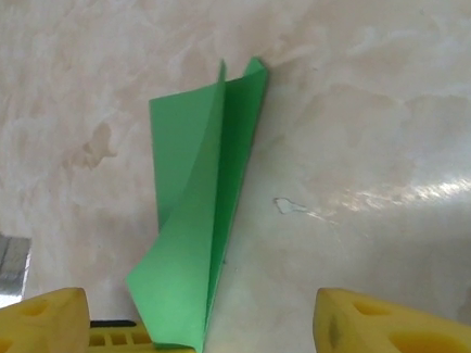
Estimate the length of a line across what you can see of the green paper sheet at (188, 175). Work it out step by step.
True size ≈ 12.9 cm
Edges: (150, 335), (210, 84)
Size in the image = √((210 - 150)² + (335 - 84)²) = 258 px
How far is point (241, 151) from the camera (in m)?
0.20
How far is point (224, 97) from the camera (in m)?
0.21
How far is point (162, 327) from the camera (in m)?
0.21
